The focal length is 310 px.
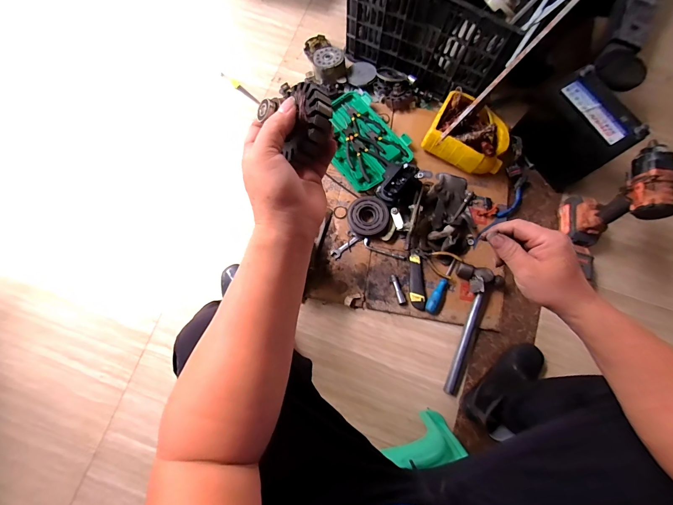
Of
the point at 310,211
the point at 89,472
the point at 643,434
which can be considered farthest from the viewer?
the point at 89,472

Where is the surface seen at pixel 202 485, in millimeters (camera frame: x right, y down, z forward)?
(-97, 169, 227)

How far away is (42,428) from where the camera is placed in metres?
0.787

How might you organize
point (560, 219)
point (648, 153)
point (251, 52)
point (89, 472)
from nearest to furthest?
1. point (648, 153)
2. point (89, 472)
3. point (560, 219)
4. point (251, 52)

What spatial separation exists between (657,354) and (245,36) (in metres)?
1.264

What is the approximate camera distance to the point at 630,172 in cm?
69.8

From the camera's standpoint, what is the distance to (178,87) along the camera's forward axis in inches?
40.66

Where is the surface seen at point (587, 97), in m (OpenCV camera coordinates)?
(0.598, -0.370, 0.747)

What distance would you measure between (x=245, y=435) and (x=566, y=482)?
1.486 feet

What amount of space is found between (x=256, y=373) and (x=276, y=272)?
0.285 feet

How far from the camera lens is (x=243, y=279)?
27.0 cm

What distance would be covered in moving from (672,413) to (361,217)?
67.2cm

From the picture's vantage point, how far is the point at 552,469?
43.9 cm

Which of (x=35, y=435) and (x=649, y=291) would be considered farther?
(x=649, y=291)

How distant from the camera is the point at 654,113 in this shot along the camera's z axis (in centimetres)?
124.7

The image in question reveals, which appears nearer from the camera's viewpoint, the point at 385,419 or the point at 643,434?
the point at 643,434

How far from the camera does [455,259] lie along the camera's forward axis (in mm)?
845

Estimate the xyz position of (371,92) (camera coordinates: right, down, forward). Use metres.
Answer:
(0.109, -0.501, 0.978)

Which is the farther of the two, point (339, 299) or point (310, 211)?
point (339, 299)

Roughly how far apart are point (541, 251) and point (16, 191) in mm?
1345

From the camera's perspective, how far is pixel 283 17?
1085 millimetres

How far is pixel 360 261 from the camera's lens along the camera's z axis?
86.5 cm

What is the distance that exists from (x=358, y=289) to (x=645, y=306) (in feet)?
2.871
